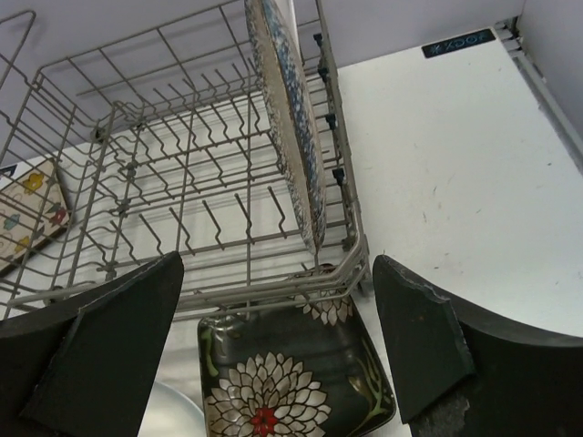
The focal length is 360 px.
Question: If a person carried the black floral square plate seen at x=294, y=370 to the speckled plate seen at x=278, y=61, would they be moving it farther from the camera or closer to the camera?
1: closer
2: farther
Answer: 1

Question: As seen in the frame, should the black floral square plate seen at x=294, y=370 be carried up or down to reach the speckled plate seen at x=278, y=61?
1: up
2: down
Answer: 1

